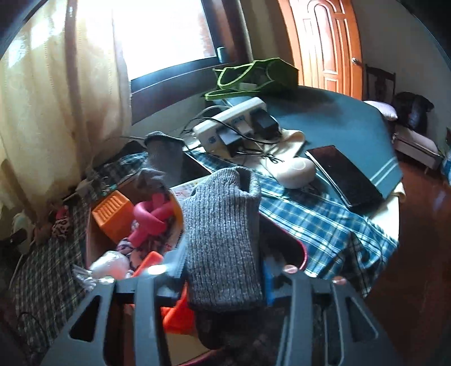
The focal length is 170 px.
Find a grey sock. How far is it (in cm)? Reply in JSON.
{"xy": [221, 211], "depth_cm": 9.9}
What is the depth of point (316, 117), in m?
0.428
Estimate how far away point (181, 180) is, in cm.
22.4
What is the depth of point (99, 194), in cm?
33.6
